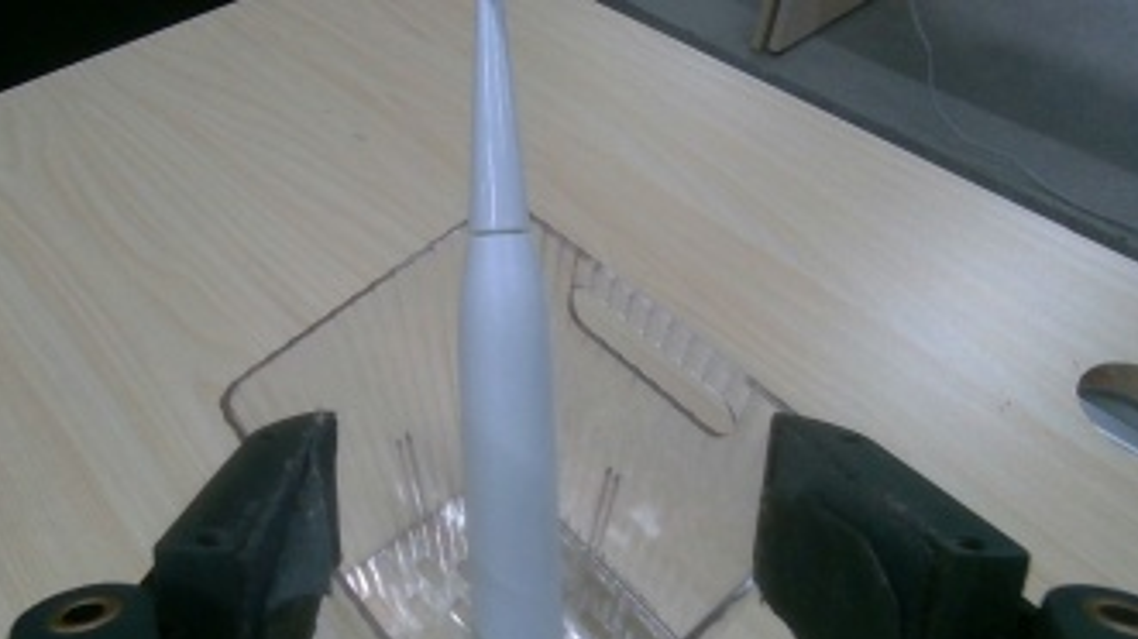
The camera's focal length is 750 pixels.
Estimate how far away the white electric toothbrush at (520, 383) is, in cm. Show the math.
Real size ~ 2.3 cm
Edges: (463, 386), (552, 382)
Apparent size = sqrt((552 - 463)**2 + (386 - 382)**2) = 89 px
Distance from the camera = focal length * real size / apparent size = 750 * 2.3 / 89 = 19.4 cm
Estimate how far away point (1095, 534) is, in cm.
26.0
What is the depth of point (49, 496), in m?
0.280
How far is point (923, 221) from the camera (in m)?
0.357
